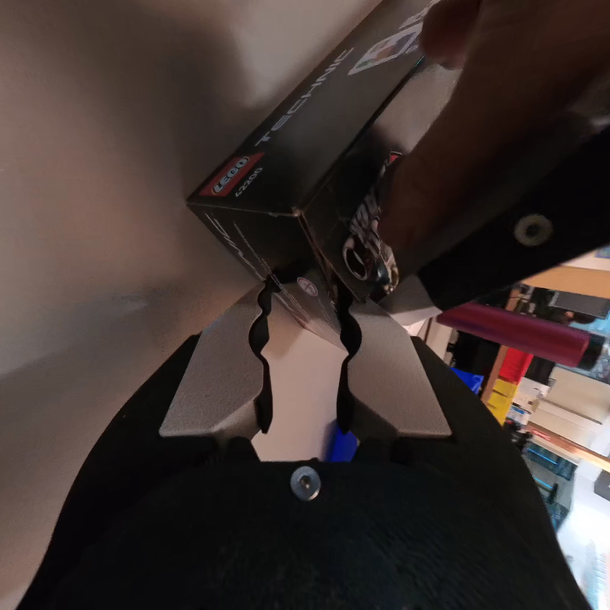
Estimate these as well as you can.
Query: Tell me the distance from the viewpoint to pixel (193, 327). Report lengths in centimeters. Leave out the unit.
Result: 15.9
Query: Where along the depth axis is pixel (450, 458), counting from the camera, in centimeters? Leave out the unit.
Result: 5.7
Query: depth of pixel (226, 390)
Report lengths in centimeters. Leave out the unit.
Result: 7.2
Query: How far back from the lens is pixel (444, 180), in centimeters? Leave out the unit.
Result: 6.8
Query: Pixel (518, 360) is how far from the camera, in centimeters? Leave out the unit.
Result: 144.8
Query: If I'm looking through this camera, how far away is pixel (69, 92), in centimeters? Leave out the unit.
Result: 9.7
Query: Please report the distance between the lens and pixel (595, 269). Report lengths in centimeters. Leave out the unit.
Result: 31.7
